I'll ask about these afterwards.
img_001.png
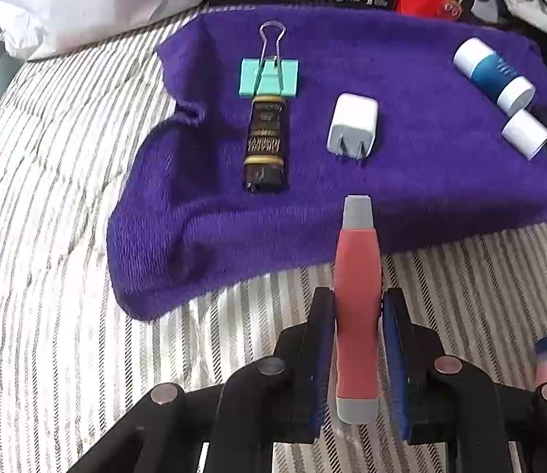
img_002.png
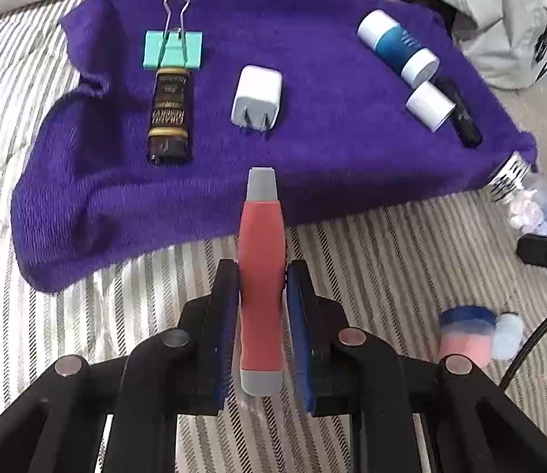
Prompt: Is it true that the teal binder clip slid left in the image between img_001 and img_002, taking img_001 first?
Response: Yes.

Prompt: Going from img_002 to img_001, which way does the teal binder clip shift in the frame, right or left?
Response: Right.

